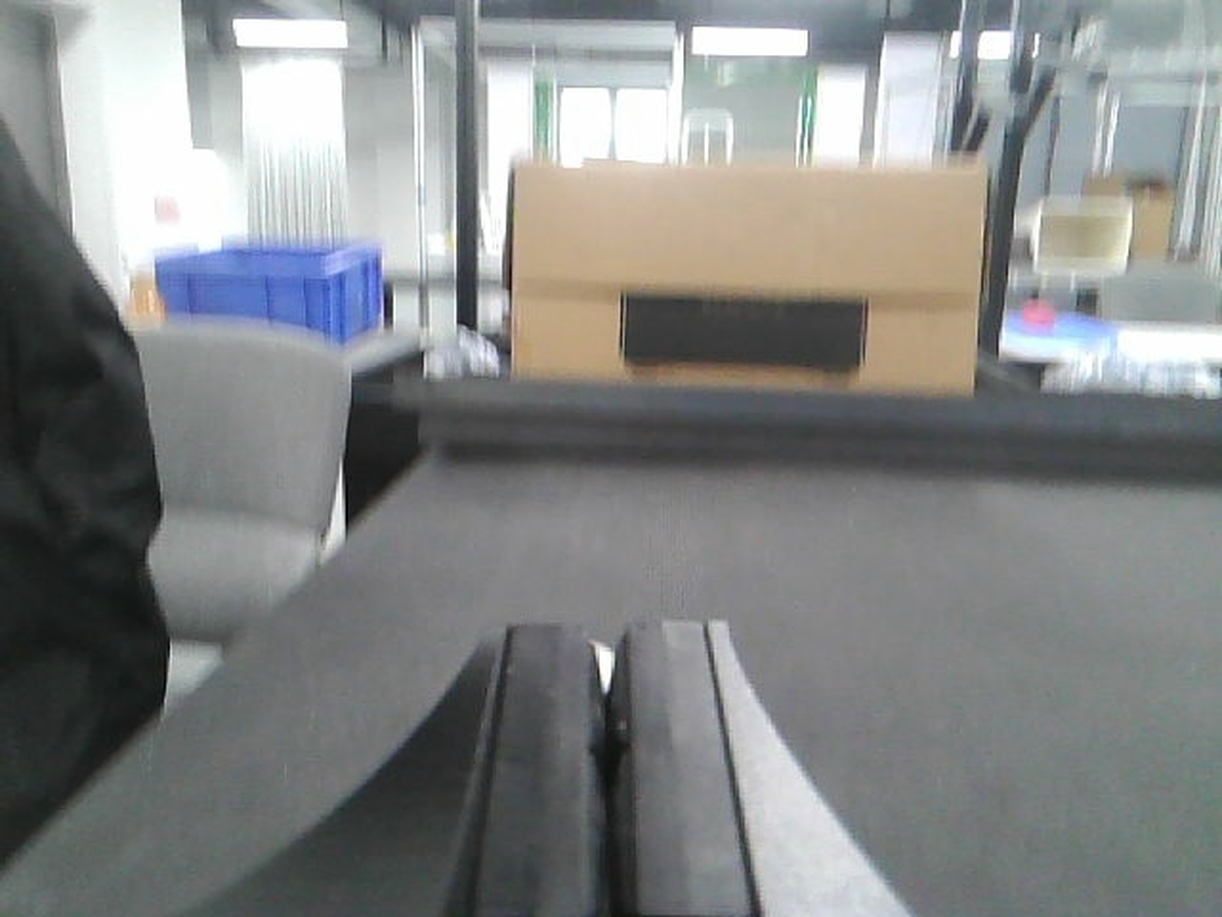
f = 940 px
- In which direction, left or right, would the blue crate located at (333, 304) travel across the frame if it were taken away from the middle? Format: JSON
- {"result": "left"}
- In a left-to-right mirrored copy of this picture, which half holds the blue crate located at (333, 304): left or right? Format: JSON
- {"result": "right"}
